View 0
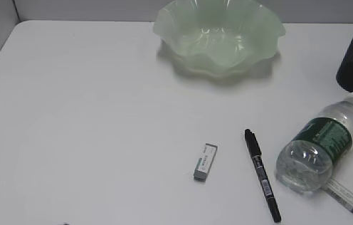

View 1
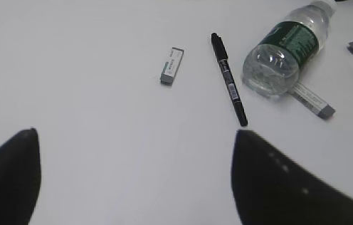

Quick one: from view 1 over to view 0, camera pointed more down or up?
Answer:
up
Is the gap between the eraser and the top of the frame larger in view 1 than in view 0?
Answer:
no
